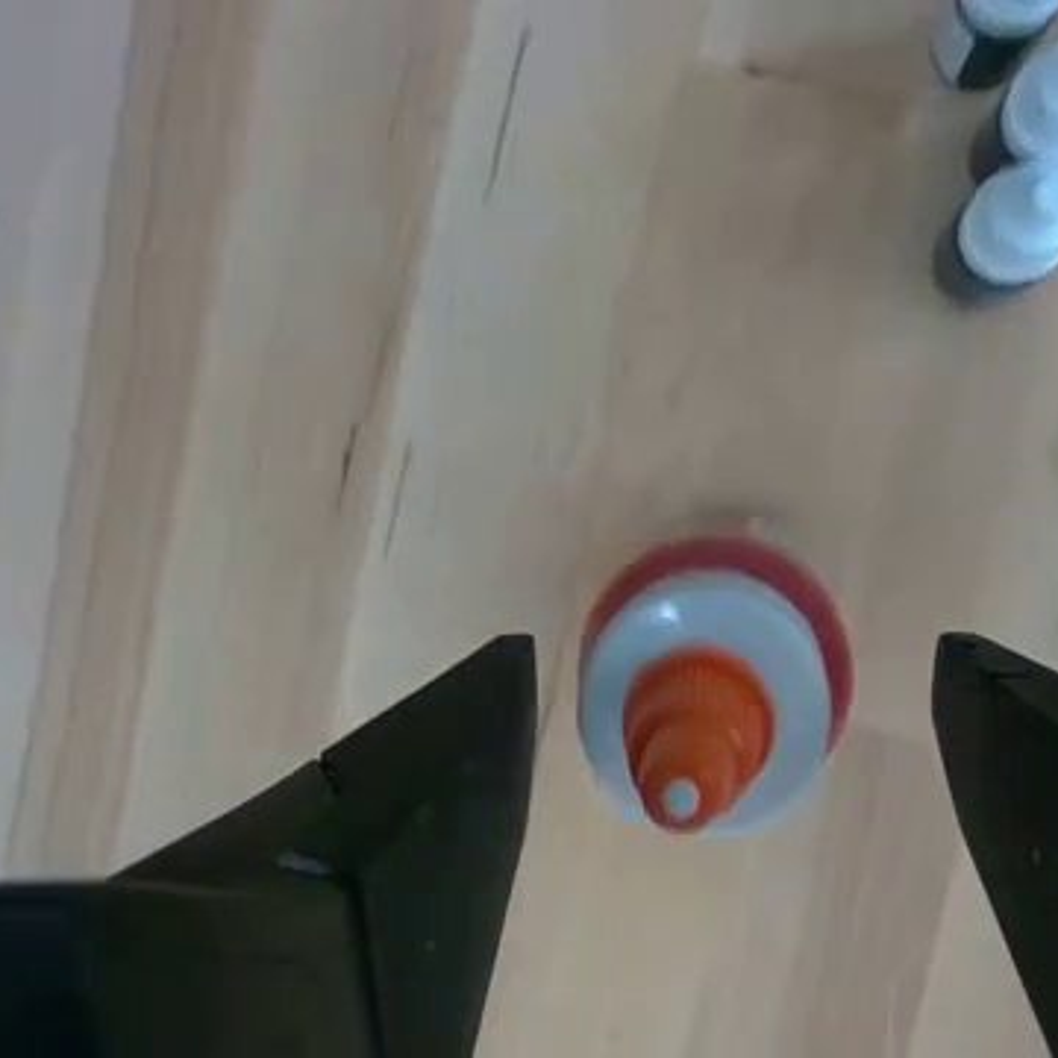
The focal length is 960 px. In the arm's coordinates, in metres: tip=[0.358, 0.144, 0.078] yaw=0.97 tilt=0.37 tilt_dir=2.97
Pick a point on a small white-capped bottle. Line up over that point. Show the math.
Small white-capped bottle: pixel (1006, 245)
Spot straight below the gripper: (755, 686)
Offset right in the picture: about 0.036 m
Offset up in the picture: about 0.061 m
Picture right, in the arm's axes = (cos(yaw), sin(yaw)) = (cos(0.97), sin(0.97)) = (0.565, 0.825)
Picture up, in the arm's axes = (-sin(yaw), cos(yaw)) = (-0.825, 0.565)
Move = offset right * picture right + offset up * picture up = 0.036 * (0.565, 0.825) + 0.061 * (-0.825, 0.565) = (-0.030, 0.064) m
New position = tip + move = (0.358, 0.144) + (-0.030, 0.064) = (0.328, 0.208) m
Distance to move = sqrt((-0.030)^2 + 0.064^2) = 0.071 m
Already lined up (within 0.02 m)? 0.071 >= 0.02, so no
